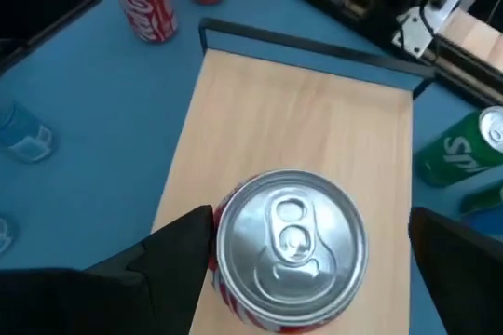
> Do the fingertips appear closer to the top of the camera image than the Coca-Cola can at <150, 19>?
no
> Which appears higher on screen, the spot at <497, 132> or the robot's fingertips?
the spot at <497, 132>
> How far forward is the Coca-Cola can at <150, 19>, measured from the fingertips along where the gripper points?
0.344 m
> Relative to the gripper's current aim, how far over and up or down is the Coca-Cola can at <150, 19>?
left: 0.189 m, up: 0.104 m
